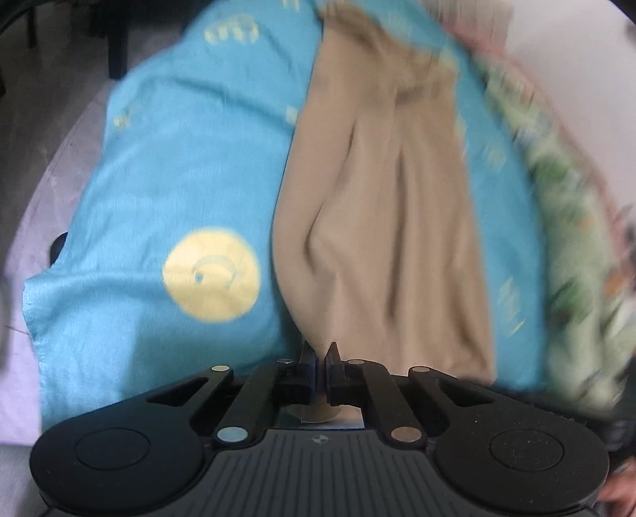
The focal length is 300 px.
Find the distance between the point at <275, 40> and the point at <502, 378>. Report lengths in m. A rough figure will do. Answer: About 0.57 metres.
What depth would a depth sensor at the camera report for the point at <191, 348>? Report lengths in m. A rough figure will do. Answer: Close to 0.19 metres.
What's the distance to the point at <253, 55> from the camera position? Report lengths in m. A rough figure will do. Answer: That's 0.29 metres.
